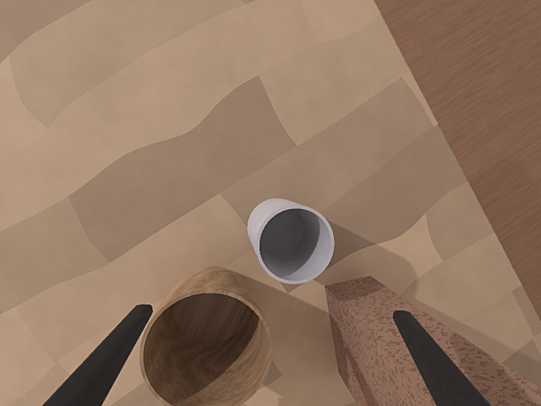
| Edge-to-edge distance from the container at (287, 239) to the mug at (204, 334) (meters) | 0.018 |
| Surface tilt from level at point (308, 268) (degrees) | 90 |
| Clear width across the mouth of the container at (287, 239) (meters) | 0.043 |
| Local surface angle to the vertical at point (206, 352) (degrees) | 8 |
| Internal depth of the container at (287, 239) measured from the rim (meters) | 0.069 |
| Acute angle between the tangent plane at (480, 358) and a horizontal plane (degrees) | 90 |
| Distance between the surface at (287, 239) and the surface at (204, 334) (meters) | 0.097 |
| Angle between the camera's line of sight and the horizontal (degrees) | 81 |
